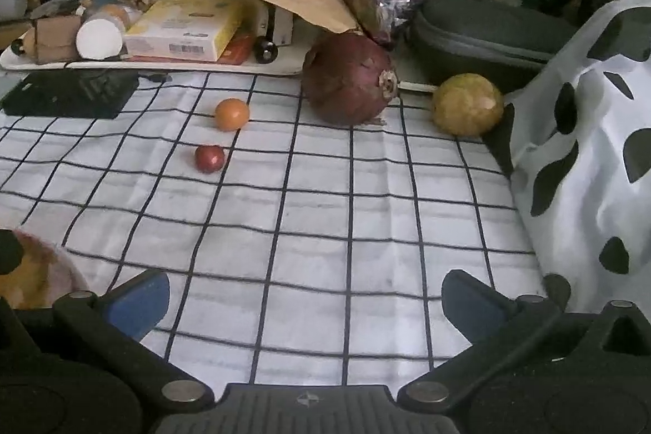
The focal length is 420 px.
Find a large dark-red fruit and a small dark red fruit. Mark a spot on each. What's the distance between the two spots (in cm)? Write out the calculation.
Large dark-red fruit: at (350, 81), depth ≈ 31.2 cm
Small dark red fruit: at (208, 157), depth ≈ 29.7 cm
Offset in the image plane ≈ 12.0 cm
Depth offset = 31.2 - 29.7 = 1.5 cm
Total distance = √(offset in the image plane² + depth offset²) = √(12.0² + 1.5²) = 12.1 cm
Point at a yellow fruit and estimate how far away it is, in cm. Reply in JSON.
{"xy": [467, 104], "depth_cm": 32.1}
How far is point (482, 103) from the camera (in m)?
0.321
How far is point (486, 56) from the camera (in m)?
0.337
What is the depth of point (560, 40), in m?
0.346
